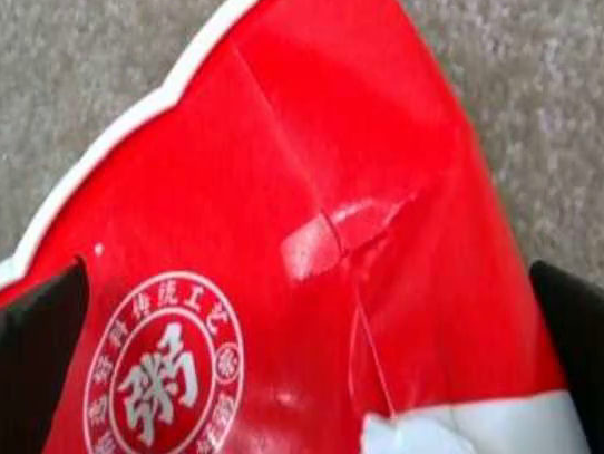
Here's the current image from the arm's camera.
Camera distance of the spot at (262, 192)? I need it in centimetres. Digits only. Answer: 12.6
If you measured from the camera, would the spot at (187, 364) or the spot at (74, 20) be closer? Answer: spot at (187, 364)
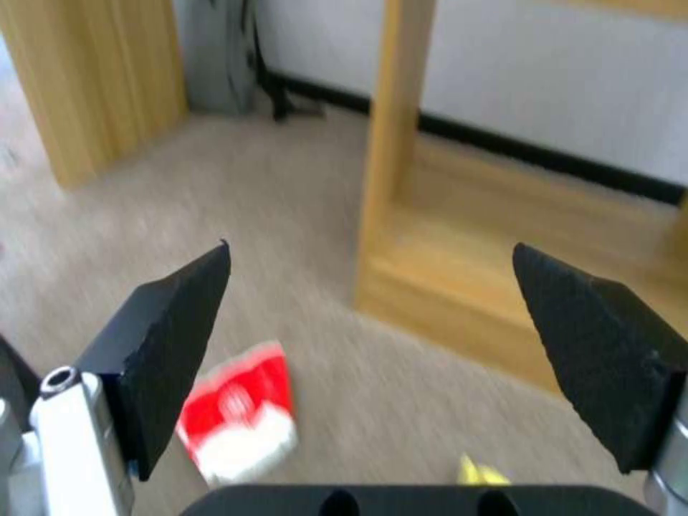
Camera distance of the spot at (378, 451)? I need it in centimetres. Digits only. Answer: 47.4
If you measured from the camera, would the spot at (670, 251) or the spot at (270, 55) be closer? Answer: spot at (670, 251)
